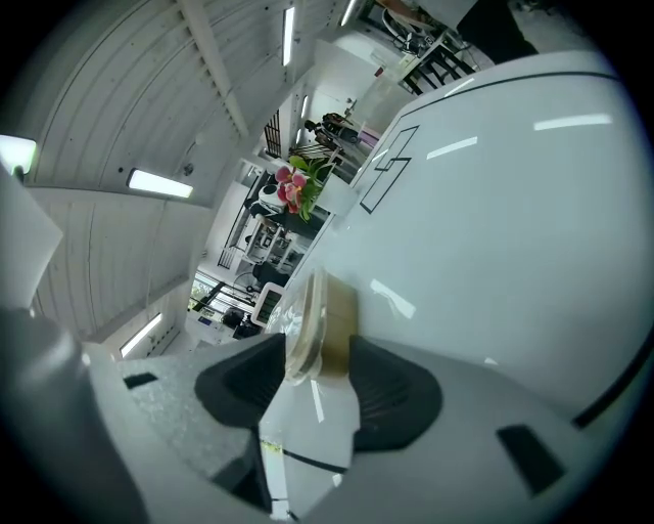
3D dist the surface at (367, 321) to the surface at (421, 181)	15 centimetres
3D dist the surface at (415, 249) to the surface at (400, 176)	12 centimetres
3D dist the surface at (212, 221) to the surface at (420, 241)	421 centimetres
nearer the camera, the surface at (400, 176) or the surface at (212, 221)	The surface at (400, 176)
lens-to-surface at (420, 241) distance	12 centimetres
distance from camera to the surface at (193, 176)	211 centimetres
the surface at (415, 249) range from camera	12 centimetres
